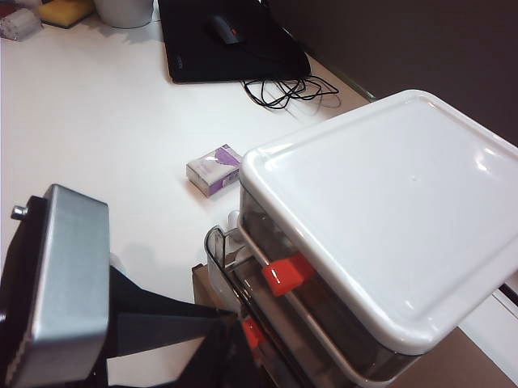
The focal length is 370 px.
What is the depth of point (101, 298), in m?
0.130
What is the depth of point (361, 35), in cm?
65.5
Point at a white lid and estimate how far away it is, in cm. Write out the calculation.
Location: (394, 193)
Endpoints: (337, 117), (489, 293)
Size in the image = sqrt((489 - 337)^2 + (293 - 117)^2) = 233 px
Actual size: about 13.1 cm
Distance = focal length * actual size / size in the image = 370 * 13.1 / 233 = 20.8 cm
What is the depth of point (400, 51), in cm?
60.0
